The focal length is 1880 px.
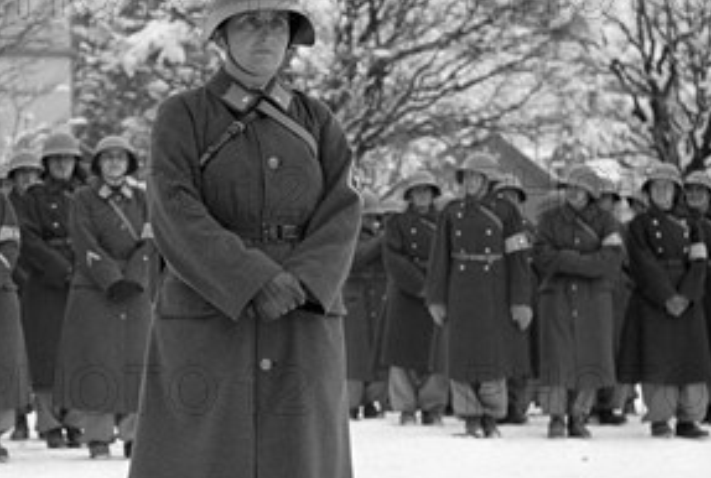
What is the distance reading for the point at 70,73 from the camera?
31.6 meters

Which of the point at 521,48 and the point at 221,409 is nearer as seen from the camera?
the point at 221,409

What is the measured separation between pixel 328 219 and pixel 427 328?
1036 cm

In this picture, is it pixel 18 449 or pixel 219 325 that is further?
pixel 18 449

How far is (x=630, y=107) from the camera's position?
34.3 m

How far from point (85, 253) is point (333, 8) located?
14.8 m

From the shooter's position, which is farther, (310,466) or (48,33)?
(48,33)

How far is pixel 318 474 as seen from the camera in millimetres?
6030

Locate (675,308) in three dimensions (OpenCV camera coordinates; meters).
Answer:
(2.49, 0.54, 14.94)

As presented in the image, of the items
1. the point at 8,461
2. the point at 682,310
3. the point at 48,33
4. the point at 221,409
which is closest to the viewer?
the point at 221,409

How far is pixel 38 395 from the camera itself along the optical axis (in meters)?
13.9

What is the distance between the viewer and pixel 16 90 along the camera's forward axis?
26773 mm

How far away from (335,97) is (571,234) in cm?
1121

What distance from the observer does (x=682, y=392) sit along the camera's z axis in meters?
15.1

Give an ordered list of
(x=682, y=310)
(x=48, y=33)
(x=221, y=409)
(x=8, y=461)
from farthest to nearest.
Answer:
(x=48, y=33), (x=682, y=310), (x=8, y=461), (x=221, y=409)

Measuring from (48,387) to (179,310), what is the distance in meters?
8.04

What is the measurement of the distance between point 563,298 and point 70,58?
16295 millimetres

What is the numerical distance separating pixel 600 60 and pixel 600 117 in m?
1.12

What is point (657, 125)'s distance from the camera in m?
34.1

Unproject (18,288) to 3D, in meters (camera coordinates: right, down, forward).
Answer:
(-2.46, 0.36, 13.66)

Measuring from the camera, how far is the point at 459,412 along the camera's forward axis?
1497 cm

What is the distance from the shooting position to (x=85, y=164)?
55.2 feet

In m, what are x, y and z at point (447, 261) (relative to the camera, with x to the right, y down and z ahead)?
(0.74, 0.18, 15.28)
